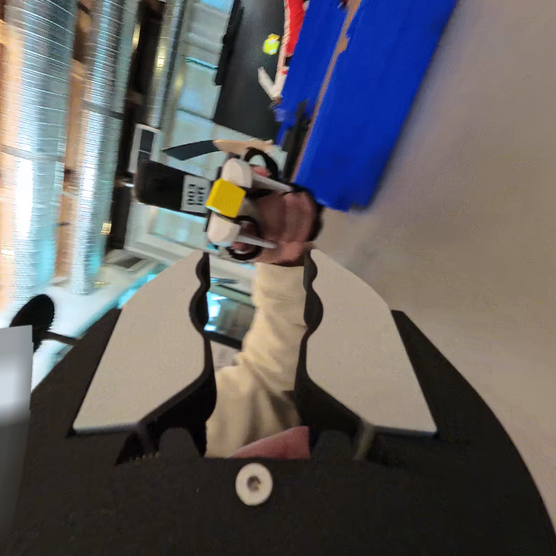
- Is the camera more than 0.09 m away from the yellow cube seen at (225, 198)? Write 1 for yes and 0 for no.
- 1
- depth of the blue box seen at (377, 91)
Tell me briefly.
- Estimated at 0.395 m.
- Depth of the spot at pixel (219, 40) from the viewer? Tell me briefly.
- I'd estimate 4.252 m.
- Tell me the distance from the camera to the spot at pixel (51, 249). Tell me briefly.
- Somewhere near 2.971 m.
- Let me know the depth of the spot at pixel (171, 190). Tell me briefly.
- Its depth is about 0.320 m.
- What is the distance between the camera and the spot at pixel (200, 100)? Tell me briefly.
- Maybe 4.771 m.
